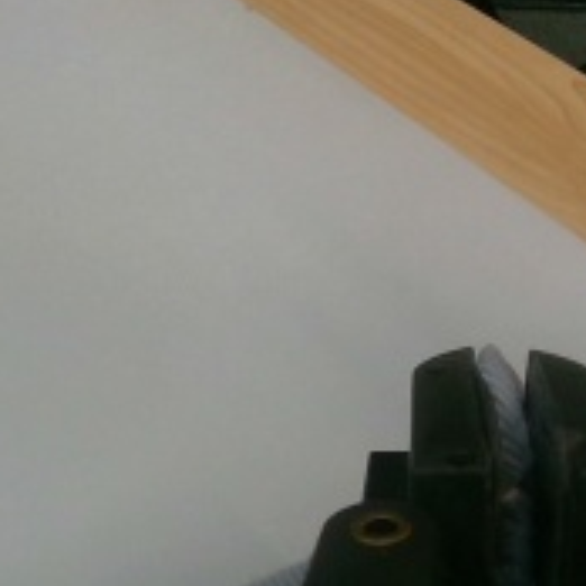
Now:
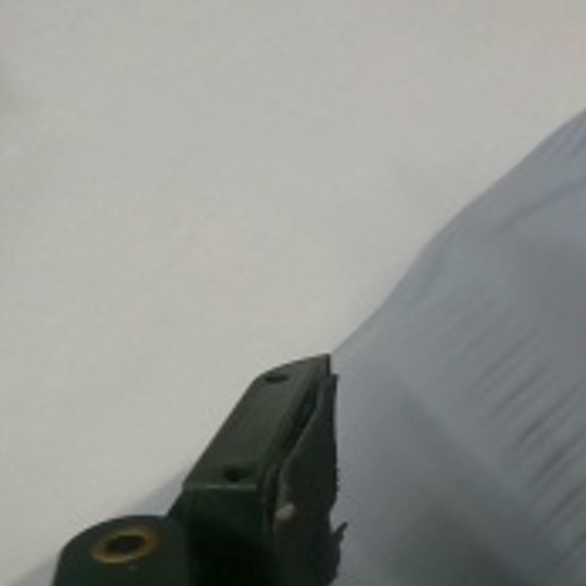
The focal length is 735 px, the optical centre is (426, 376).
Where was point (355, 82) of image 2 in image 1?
out of view
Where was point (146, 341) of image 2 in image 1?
out of view
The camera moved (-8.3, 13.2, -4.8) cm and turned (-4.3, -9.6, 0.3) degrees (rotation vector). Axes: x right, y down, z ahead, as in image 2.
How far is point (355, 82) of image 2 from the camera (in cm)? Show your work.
Match in image 1: out of view, so can't triangulate
Depth ≈ 27.2 cm
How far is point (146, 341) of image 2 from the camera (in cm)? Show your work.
Match in image 1: out of view, so can't triangulate
Depth ≈ 22.9 cm
